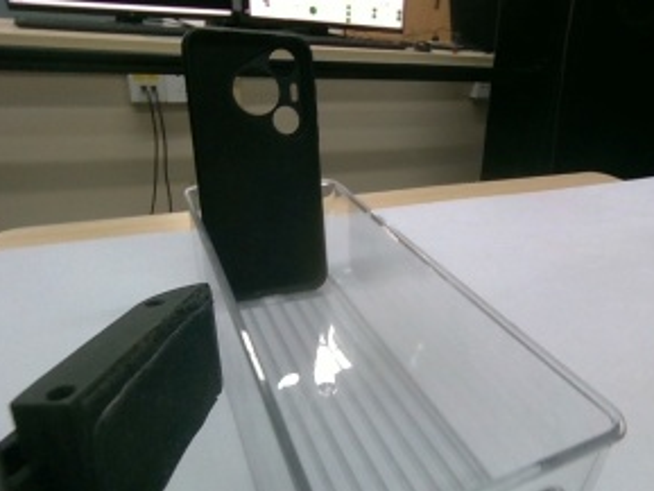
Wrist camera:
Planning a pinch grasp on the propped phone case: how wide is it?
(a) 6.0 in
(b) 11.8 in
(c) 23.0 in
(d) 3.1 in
(d) 3.1 in

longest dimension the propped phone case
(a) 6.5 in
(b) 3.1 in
(a) 6.5 in

